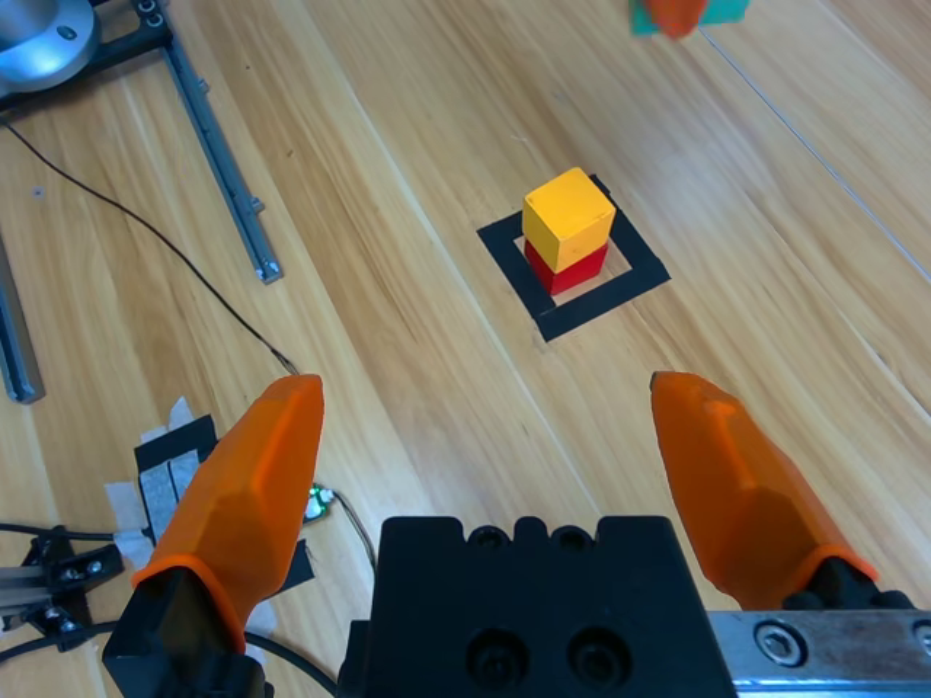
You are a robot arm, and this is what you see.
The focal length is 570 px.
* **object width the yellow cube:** 5 cm
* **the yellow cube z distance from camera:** 34 cm
